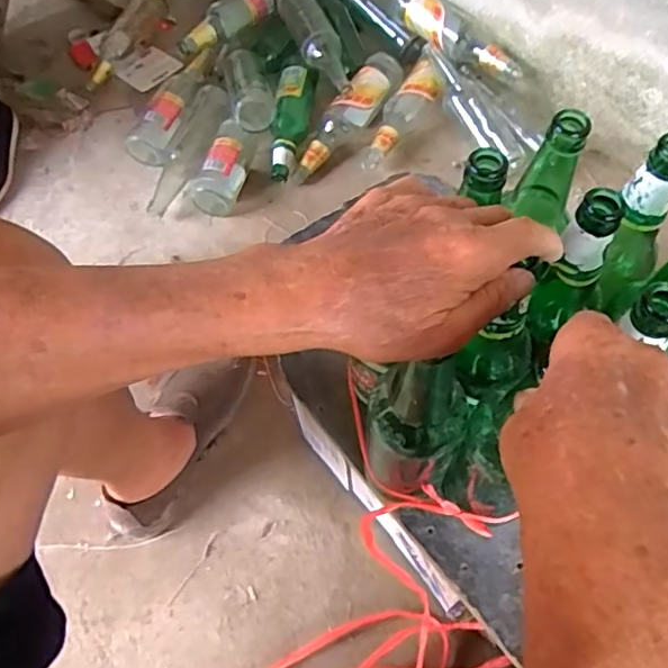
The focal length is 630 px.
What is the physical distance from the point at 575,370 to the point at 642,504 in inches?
2.47

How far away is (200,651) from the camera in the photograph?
2.378ft

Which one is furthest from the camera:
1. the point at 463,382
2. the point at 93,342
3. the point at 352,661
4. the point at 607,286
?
the point at 352,661

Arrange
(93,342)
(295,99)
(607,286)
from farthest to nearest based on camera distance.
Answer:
(295,99)
(607,286)
(93,342)

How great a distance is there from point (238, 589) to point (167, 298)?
1.853 feet

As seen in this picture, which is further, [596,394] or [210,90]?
[210,90]

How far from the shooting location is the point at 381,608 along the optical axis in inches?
28.28

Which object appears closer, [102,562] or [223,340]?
[223,340]

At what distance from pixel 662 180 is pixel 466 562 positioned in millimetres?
335

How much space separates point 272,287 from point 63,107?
1120 millimetres

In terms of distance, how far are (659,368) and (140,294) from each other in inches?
8.70

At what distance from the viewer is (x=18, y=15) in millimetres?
1480

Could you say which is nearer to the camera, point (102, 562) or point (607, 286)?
point (607, 286)

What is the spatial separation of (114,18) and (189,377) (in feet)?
3.16

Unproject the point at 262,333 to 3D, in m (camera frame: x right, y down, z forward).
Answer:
(-0.031, -0.001, 0.279)

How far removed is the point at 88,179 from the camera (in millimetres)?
1098

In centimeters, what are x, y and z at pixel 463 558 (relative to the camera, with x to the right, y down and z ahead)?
(10.8, 18.4, 53.0)

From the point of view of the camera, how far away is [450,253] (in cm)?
29.3

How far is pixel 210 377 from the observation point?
2.733 ft

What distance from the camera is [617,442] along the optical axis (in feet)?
0.71

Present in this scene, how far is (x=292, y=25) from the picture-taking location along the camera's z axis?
116.0 centimetres

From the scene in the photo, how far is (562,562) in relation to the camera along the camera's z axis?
193mm

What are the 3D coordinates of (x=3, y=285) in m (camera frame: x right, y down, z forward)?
(-0.141, -0.022, 0.278)
